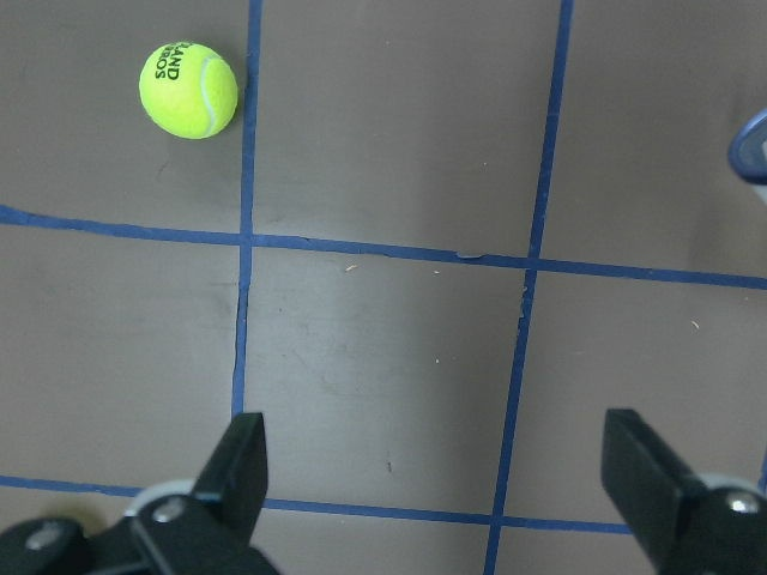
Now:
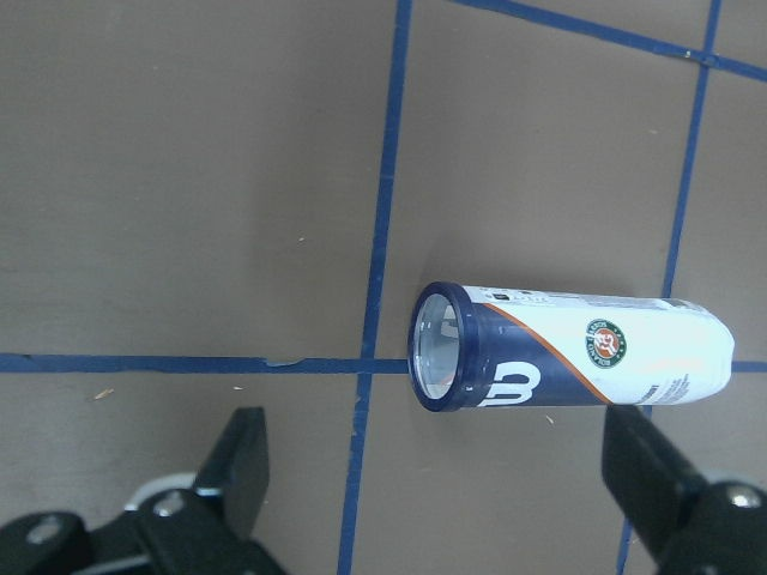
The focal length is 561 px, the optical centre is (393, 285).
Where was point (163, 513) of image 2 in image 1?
on the gripper
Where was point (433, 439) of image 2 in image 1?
[586, 327]
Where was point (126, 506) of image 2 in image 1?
[361, 346]
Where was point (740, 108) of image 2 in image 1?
out of view
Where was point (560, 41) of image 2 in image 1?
out of view
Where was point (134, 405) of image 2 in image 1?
[369, 277]
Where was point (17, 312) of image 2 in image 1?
[303, 210]
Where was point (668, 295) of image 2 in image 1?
out of view
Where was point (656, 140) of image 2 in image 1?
out of view
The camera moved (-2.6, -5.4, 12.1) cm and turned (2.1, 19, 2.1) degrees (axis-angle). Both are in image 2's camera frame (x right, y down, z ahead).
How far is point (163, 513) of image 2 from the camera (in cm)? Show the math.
In image 1: it moves with the camera, so can't triangulate
Depth by eye ≈ 9.7 cm
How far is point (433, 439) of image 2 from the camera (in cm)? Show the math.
In image 1: (586, 327)
Lens distortion: small
Corrected for the turn = (586, 327) rotated by (-2.1, -19, -2.1) degrees = (395, 342)
Disparity in y = 342 - 439 = -97 px
Pixels from centre = 342 - 285 = 57 px
Depth = (focal length * move down - pixels from centre * move ahead) / disparity = (561 * (-5.4) - 57 * 12.1) / (-97) = (-3029.4 - 689.7) / (-97) = -3719.1 / (-97) = 38.3 cm
